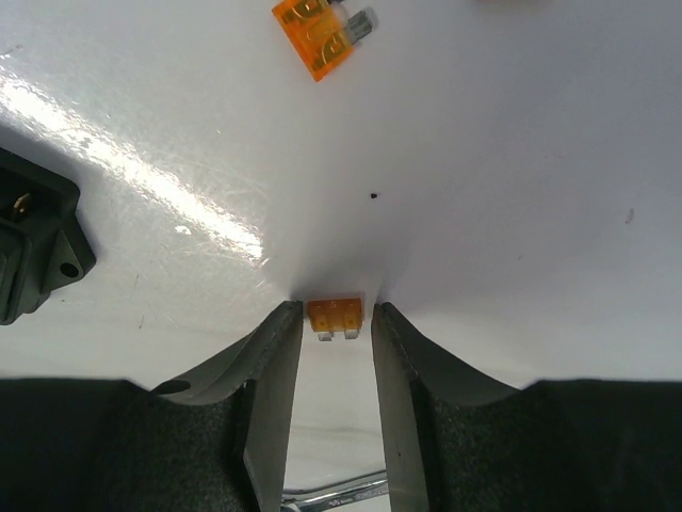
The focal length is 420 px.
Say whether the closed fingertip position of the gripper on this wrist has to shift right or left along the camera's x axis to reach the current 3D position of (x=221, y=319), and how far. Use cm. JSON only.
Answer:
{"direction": "left", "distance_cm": 3.9}

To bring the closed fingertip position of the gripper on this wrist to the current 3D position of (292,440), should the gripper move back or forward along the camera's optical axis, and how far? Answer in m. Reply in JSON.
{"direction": "forward", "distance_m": 0.046}

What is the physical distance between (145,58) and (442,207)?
9.1cm

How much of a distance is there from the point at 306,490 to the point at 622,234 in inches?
7.47

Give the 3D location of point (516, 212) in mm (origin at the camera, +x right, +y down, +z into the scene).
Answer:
(53, -14, 129)

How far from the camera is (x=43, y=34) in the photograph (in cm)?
10.1

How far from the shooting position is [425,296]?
0.147 m

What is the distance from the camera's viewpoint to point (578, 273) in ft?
0.468

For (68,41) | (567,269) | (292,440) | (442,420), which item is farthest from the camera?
(292,440)

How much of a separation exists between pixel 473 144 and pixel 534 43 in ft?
0.092

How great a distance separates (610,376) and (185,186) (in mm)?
179

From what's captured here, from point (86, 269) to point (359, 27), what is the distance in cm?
11.0

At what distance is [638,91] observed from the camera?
109mm

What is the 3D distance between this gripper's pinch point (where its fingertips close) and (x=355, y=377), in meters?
0.039

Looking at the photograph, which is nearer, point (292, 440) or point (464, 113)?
point (464, 113)

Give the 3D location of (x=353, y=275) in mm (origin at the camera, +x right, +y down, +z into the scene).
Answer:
(3, 6, 142)

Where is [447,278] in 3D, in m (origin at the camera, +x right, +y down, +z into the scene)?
(0.035, 0.007, 0.143)

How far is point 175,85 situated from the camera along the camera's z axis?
0.108 m

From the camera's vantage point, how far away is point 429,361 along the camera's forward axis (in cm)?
8.9

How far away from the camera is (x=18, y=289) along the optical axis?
0.118m

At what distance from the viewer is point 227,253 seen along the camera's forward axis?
0.137m

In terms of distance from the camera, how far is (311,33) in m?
0.101

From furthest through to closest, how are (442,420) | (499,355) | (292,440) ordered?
1. (292,440)
2. (499,355)
3. (442,420)

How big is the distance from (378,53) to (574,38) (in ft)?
0.159

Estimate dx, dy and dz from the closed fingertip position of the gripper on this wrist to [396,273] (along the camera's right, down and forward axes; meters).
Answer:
(0.024, -0.013, -0.007)

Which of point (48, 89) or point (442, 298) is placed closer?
point (48, 89)

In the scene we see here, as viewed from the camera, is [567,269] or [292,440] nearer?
[567,269]
